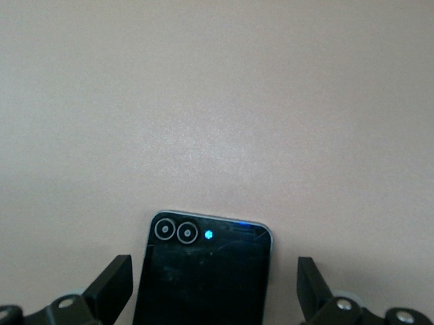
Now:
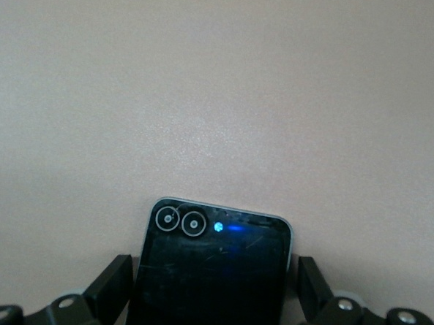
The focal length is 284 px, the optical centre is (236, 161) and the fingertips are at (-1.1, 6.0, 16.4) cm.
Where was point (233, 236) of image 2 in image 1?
[221, 242]
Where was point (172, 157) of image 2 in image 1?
[167, 173]
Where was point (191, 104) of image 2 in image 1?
[182, 126]
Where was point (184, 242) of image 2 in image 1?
[180, 248]
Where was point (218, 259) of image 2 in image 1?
[209, 261]
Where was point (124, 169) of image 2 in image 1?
[126, 185]
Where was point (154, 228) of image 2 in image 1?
[153, 237]
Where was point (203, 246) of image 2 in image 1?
[195, 251]
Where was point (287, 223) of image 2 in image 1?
[268, 229]
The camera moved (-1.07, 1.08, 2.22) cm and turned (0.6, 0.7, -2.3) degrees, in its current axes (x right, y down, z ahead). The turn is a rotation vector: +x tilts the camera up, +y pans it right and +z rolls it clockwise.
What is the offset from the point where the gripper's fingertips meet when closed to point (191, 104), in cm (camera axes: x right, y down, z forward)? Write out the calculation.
In image 1: (182, 126)
Lens distortion: small
Corrected for the turn = (182, 126) rotated by (-0.6, -0.7, 2.3) degrees = (180, 127)
Parallax in y = 127 − 104 = 23 px
Pixels from centre = 127 − 161 = -34 px
Depth = (focal length × move down − pixels from centre × move ahead) / parallax = (284 × 1.08 − (-34) × 2.22) / 23 = (306.72 − (-75.48)) / 23 = 382.2 / 23 = 16.6 cm
Right of the camera = (x − centre x) × depth / focal length = (191 − 236) × 16.6 / 284 = -2.6 cm
Down from the camera = (y − centre y) × depth / focal length = (104 − 161) × 16.6 / 284 = -3.3 cm
From the fingertips = (right, down, depth) − fingertips = (-2.6, -3.3, 16.6) − (-1.1, 6.0, 16.4) = (-1.5, -9.3, 0.2) cm
Is that point where the fingertips would close? no
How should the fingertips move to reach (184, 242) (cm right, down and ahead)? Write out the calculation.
In image 1: (180, 248)
Lens distortion: small
Corrected for the turn = (180, 248) rotated by (-0.6, -0.7, 2.3) degrees = (173, 249)
Parallax in x = 173 − 184 = -11 px
Pixels from centre = 173 − 236 = -63 px
Depth = (focal length × move right − pixels from centre × move ahead) / parallax = (284 × (-1.07) − (-63) × 2.22) / (-11) = (-303.88 − (-139.86)) / (-11) = -164.02 / (-11) = 14.9 cm
Right of the camera = (x − centre x) × depth / focal length = (184 − 236) × 14.9 / 284 = -2.7 cm
Down from the camera = (y − centre y) × depth / focal length = (242 − 161) × 14.9 / 284 = 4.2 cm
From the fingertips = (right, down, depth) − fingertips = (-2.7, 4.2, 14.9) − (-1.1, 6.0, 16.4) = (-1.6, -1.8, -1.5) cm
Is that point where the fingertips would close? no
